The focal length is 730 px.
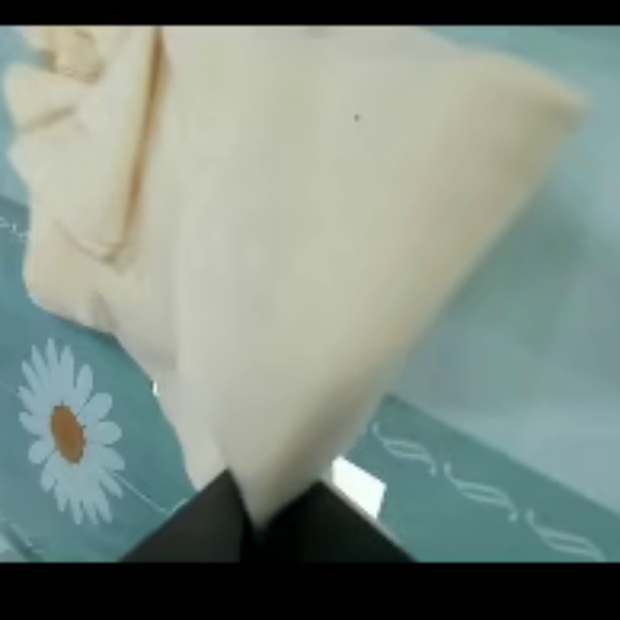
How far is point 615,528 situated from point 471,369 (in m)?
0.072

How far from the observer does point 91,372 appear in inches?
18.01

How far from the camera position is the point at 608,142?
0.231 metres

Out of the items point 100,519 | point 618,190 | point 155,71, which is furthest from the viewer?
point 100,519

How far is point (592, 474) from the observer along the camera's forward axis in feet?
0.847

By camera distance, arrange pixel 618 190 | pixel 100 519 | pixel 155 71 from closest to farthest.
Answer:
pixel 618 190 < pixel 155 71 < pixel 100 519

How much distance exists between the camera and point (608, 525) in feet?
0.854

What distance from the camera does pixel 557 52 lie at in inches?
9.39

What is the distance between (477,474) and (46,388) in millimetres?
327

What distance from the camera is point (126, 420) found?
0.443m

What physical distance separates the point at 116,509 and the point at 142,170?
232 mm

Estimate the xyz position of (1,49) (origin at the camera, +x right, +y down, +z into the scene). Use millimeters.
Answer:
(-188, -159, 442)

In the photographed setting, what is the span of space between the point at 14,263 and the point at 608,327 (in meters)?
0.391

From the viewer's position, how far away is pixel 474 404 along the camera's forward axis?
0.927 ft

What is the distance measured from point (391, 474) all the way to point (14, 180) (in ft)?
1.032

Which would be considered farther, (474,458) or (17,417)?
(17,417)

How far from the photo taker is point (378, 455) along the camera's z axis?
1.045 feet

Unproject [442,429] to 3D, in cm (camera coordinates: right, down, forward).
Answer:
(5.3, 4.8, 29.4)

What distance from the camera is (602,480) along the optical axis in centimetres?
25.7

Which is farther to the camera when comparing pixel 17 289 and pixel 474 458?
pixel 17 289

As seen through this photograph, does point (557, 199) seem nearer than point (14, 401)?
Yes

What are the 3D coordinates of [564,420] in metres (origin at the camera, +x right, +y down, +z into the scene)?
(0.087, 0.038, 0.259)
